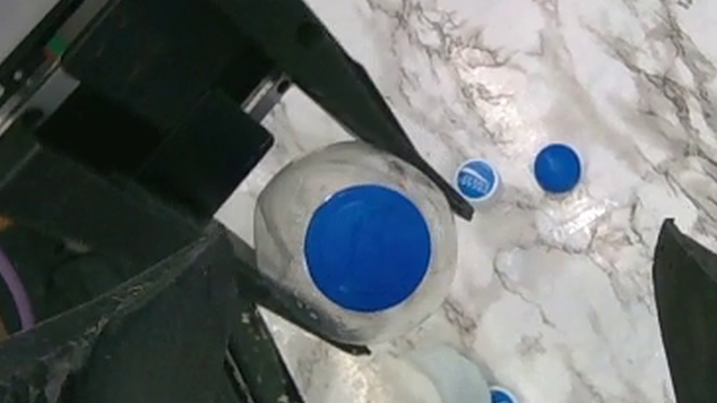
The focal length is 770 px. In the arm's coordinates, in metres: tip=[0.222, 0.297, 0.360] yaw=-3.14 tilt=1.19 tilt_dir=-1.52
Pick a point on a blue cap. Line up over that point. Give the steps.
Blue cap: at (366, 248)
Going straight down, the gripper lands at: (534, 351)
Error right in the picture ≈ -0.022 m
Error up in the picture ≈ 0.006 m
Picture right, in the arm's axes = (cos(yaw), sin(yaw)) = (cos(-3.14), sin(-3.14)) = (-1.000, -0.002)
Picture up, in the arm's axes = (-sin(yaw), cos(yaw)) = (0.002, -1.000)
Move = error right * picture right + error up * picture up = -0.022 * (-1.000, -0.002) + 0.006 * (0.002, -1.000) = (0.022, -0.006) m
Goal = tip + move = (0.222, 0.297) + (0.022, -0.006) = (0.244, 0.291) m
Distance to move = sqrt(0.022^2 + (-0.006)^2) = 0.023 m
Lined up before moving (within 0.02 m)? 0.023 >= 0.02, so no
